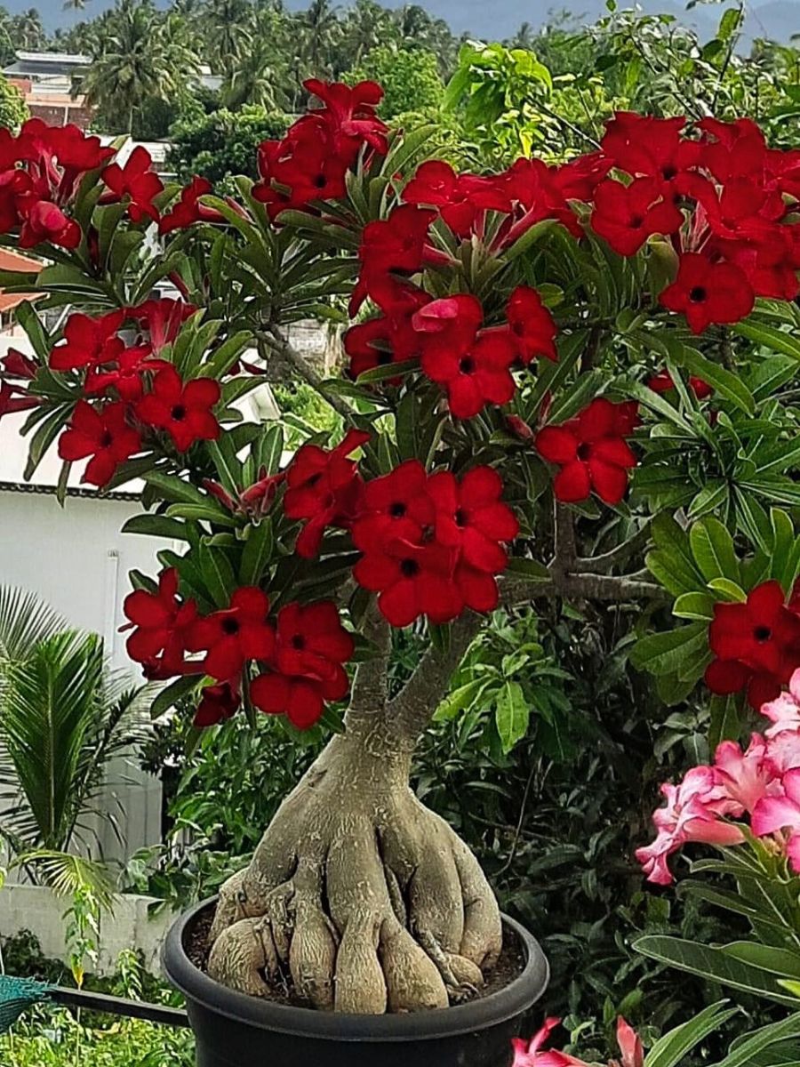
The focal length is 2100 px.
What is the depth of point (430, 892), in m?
1.770
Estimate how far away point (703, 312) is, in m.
1.399
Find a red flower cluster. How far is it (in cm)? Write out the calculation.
Position in the image: (242, 645)
Edges: (124, 626), (345, 673)
Apparent span = √((345 - 124)² + (673 - 626)²) = 226 px
Real span ≈ 15.4 cm
Distance = focal length · real span / apparent span = 2100 · 15.4 / 226 = 143.1 cm
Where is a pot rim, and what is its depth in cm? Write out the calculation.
Position in the image: (353, 1022)
Edges: (167, 977), (529, 1006)
Apparent span = √((529 - 167)² + (1006 - 977)²) = 363 px
Real span ≈ 28.8 cm
Distance = focal length · real span / apparent span = 2100 · 28.8 / 363 = 166.6 cm
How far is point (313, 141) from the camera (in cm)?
156.2
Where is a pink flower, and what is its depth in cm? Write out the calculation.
Position in the image: (689, 822)
Edges: (645, 874), (720, 785)
Apparent span = √((720 - 645)² + (874 - 785)²) = 116 px
Real span ≈ 6.6 cm
Distance = focal length · real span / apparent span = 2100 · 6.6 / 116 = 119.5 cm
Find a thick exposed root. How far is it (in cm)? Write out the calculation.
Position in the image: (357, 902)
Edges: (223, 893), (498, 912)
Apparent span = √((498 - 223)² + (912 - 893)²) = 276 px
Real span ≈ 23.0 cm
Distance = focal length · real span / apparent span = 2100 · 23.0 / 276 = 175.0 cm
